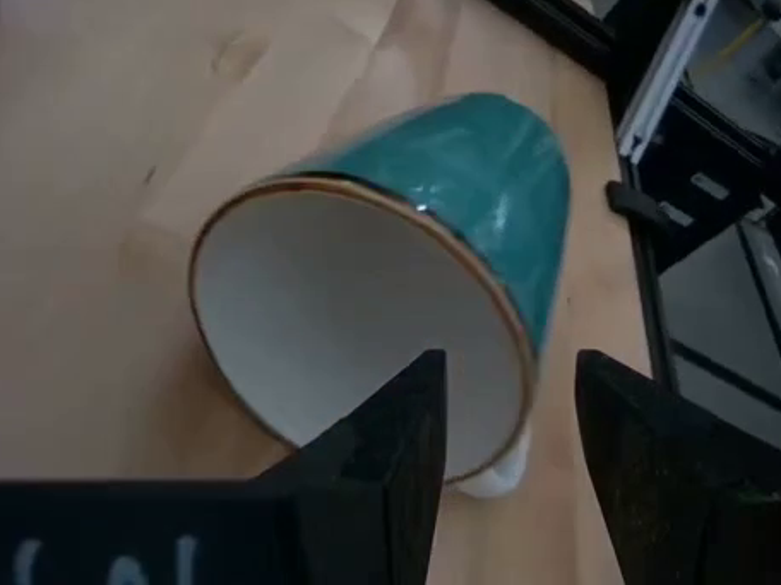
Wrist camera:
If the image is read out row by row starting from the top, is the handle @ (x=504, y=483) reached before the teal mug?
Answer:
No
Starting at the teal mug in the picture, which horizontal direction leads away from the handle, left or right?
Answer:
Left
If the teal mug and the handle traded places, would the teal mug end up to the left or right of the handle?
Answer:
Right
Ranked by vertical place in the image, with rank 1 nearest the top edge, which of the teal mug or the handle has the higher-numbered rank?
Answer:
The handle
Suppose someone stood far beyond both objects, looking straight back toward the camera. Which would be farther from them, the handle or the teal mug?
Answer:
The teal mug
